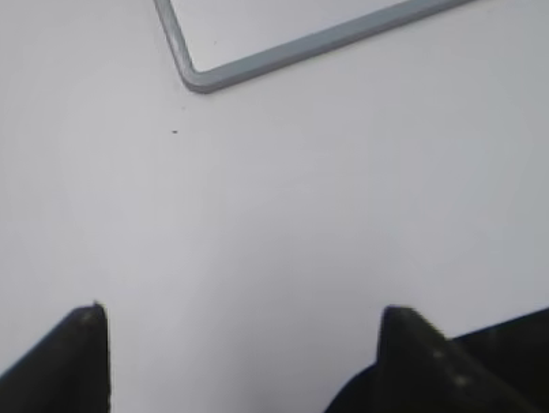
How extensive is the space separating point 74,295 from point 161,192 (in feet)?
0.21

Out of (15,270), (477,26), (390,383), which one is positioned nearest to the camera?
(390,383)

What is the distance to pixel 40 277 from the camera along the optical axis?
31.5 centimetres

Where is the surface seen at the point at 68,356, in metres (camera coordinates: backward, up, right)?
(-0.096, -0.022, -0.030)

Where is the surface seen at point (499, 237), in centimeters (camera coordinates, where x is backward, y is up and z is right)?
(-33.1, -1.5, 10.7)

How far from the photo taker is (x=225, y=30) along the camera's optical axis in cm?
33.0

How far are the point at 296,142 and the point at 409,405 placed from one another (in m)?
0.24

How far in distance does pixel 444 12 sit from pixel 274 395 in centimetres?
20.8

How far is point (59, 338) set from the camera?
0.10 m

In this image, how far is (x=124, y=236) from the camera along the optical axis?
1.051 feet

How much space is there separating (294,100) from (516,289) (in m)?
0.14

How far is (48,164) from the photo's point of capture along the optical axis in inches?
12.68

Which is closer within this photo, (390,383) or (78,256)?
(390,383)

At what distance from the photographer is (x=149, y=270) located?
0.32 meters

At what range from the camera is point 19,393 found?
86mm

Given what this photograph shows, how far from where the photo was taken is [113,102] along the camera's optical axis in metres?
0.33

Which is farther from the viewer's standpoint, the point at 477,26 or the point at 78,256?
the point at 477,26

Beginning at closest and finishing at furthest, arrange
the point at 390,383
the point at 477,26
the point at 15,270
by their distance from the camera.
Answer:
the point at 390,383, the point at 15,270, the point at 477,26

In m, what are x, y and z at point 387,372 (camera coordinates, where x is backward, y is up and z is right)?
(-0.112, -0.027, 0.018)

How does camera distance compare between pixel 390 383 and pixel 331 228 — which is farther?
pixel 331 228

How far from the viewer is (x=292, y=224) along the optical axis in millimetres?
326

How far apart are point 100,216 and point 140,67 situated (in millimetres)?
78

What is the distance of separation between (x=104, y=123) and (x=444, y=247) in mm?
177
